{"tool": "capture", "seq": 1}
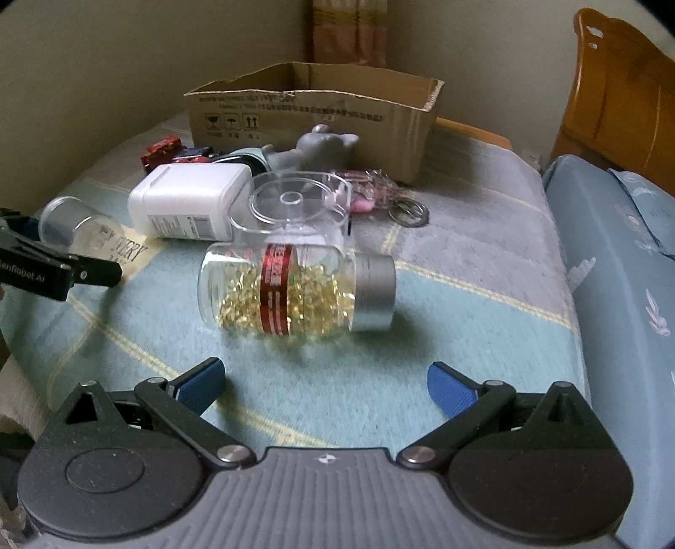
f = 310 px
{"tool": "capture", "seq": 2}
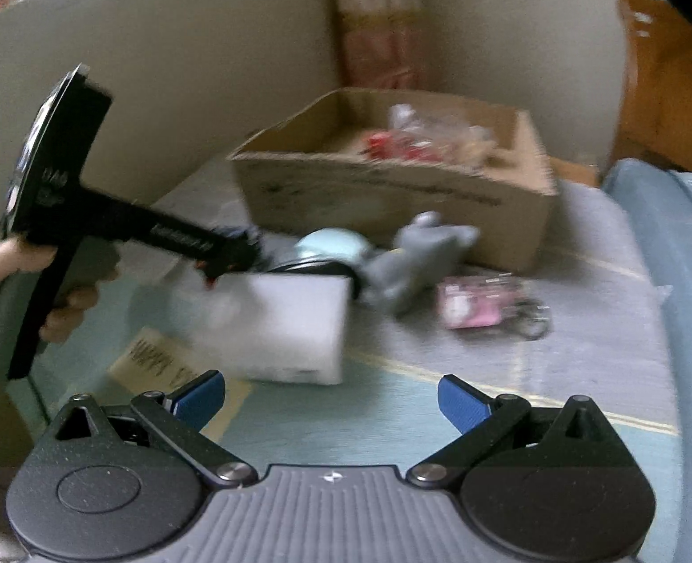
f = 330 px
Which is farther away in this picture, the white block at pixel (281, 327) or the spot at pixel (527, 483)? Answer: The white block at pixel (281, 327)
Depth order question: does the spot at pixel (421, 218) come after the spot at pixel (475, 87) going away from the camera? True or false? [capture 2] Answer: False
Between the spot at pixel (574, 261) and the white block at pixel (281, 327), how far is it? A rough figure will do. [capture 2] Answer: 10 in
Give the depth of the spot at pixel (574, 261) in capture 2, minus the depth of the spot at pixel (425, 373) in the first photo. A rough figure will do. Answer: 4 in
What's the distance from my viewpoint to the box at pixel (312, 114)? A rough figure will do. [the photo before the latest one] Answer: 10 in
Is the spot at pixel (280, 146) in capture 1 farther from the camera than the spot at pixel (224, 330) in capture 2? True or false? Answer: True
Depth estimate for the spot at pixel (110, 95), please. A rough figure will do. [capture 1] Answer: 14 in
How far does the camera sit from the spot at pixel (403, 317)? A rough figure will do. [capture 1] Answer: 7 in
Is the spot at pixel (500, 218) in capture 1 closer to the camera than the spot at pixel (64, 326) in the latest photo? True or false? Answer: False
